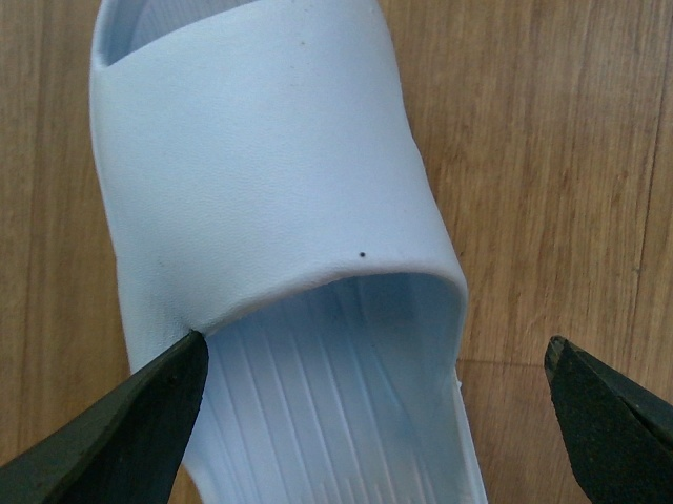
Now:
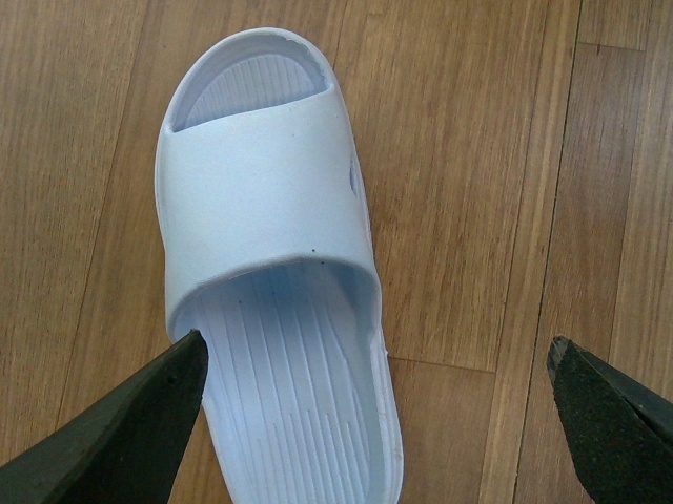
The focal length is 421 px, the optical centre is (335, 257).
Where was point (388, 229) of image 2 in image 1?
[454, 172]
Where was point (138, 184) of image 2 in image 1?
[79, 137]
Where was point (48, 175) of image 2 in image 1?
out of view
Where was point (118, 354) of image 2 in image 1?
[84, 380]
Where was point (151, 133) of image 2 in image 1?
[89, 59]
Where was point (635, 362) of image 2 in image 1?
out of view
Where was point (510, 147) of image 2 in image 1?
[643, 23]
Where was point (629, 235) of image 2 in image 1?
out of view
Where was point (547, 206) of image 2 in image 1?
out of view
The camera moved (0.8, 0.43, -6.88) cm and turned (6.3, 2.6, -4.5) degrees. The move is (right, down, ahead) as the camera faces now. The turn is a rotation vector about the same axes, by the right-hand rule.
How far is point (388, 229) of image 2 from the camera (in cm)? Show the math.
Same point in image 1: (454, 172)
Lens distortion: small
Without the rotation = (454, 172) rotated by (-6.3, -2.6, 4.5) degrees = (436, 229)
Parallax in x = 436 - 388 = 48 px
Pixels from centre = 436 - 335 = 101 px
Depth = (focal length × move right - pixels from centre × move ahead) / parallax = (421 × 0.8 - 101 × (-6.88)) / 48 = (336.8 - (-694.88)) / 48 = 1031.68 / 48 = 21.5 cm
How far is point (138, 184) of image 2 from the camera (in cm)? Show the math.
Same point in image 1: (79, 137)
Lens distortion: small
Without the rotation = (79, 137) rotated by (-6.3, -2.6, 4.5) degrees = (68, 163)
Parallax in x = 68 - 138 = -70 px
Pixels from centre = 68 - 335 = -267 px
Depth = (focal length × move right - pixels from centre × move ahead) / parallax = (421 × 0.8 - (-267) × (-6.88)) / (-70) = (336.8 - 1836.96) / (-70) = -1500.16 / (-70) = 21.4 cm
